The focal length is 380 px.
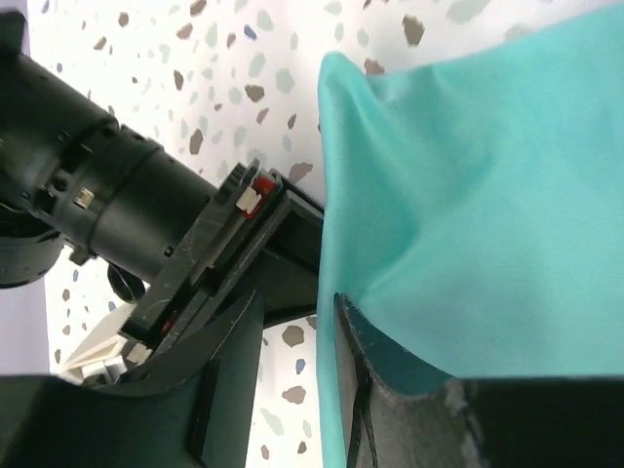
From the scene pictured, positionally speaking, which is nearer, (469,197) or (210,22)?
(469,197)

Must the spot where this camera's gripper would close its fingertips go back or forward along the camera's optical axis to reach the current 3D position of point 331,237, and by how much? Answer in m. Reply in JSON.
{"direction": "forward", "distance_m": 0.028}

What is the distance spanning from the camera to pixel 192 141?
31.6 centimetres

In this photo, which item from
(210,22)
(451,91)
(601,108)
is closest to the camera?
(601,108)

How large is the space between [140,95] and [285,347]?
272 millimetres

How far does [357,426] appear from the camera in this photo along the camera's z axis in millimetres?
74

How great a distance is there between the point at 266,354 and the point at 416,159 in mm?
173

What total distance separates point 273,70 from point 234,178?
14.9cm

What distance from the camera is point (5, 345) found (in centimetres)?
44.9

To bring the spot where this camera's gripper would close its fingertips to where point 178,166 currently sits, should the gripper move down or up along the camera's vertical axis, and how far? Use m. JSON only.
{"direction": "up", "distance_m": 0.057}

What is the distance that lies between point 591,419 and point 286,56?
0.903ft

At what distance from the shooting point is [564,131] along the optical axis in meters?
0.16

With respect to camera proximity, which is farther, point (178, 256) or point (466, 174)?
point (466, 174)

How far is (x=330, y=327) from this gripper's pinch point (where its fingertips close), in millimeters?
42

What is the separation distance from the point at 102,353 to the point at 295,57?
0.707 feet

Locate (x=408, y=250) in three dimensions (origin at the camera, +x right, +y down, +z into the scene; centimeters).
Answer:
(4.4, 0.6, 18.9)

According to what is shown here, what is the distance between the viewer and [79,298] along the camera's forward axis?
16.57 inches

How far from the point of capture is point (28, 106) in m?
0.15

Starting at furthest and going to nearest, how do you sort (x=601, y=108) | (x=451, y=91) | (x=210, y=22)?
(x=210, y=22) > (x=451, y=91) > (x=601, y=108)

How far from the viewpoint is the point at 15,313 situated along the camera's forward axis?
461mm

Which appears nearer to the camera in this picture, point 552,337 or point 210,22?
point 552,337

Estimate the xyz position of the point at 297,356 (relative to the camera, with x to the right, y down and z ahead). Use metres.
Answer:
(-0.014, 0.081, 0.258)

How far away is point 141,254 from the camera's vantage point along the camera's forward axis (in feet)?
0.53

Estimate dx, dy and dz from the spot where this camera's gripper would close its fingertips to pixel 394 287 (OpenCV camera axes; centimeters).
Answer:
(4.6, 0.0, 4.1)

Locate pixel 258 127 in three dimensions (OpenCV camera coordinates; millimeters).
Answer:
(-43, -80, 277)

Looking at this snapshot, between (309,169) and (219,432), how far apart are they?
0.637 ft

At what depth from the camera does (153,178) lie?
0.523 ft
